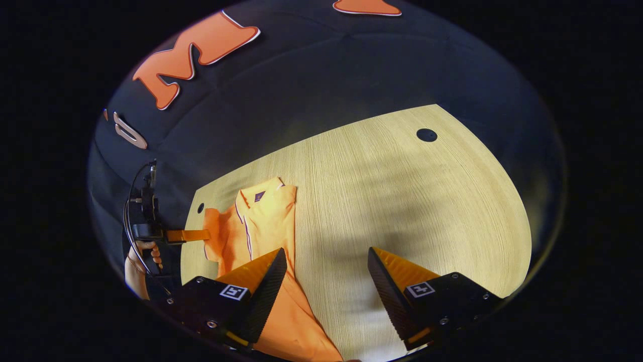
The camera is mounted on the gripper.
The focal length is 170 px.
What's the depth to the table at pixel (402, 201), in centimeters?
Roughly 25.2 centimeters.
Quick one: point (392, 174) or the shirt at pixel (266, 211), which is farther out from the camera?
The farther one is the shirt at pixel (266, 211).
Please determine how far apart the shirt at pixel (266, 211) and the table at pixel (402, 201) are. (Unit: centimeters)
About 28.7 centimeters.
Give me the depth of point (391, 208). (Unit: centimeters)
Maybe 25.3 centimeters.
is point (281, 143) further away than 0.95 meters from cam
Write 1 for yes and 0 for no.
0
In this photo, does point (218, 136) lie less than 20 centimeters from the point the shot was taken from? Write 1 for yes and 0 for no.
0
